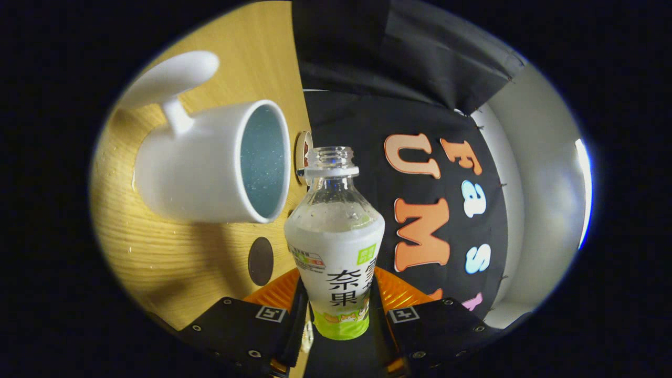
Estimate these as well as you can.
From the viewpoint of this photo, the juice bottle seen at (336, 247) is 7.5 centimetres away.
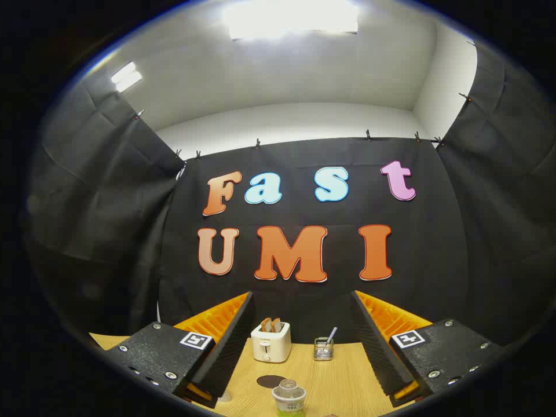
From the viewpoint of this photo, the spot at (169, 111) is 222.6 centimetres away.
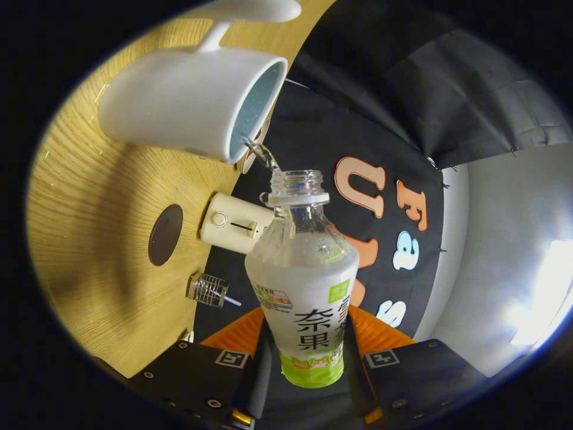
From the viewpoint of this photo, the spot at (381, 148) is 93.4 centimetres away.
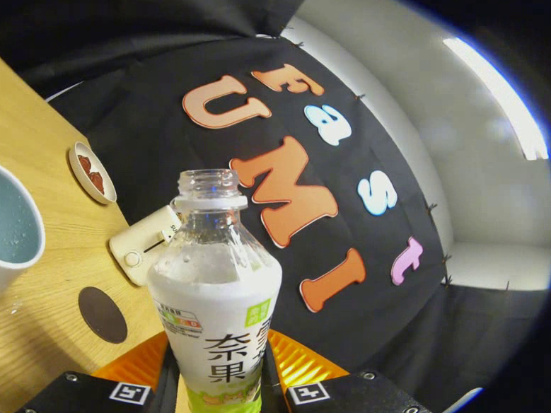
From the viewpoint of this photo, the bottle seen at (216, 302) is 6.9 centimetres away.
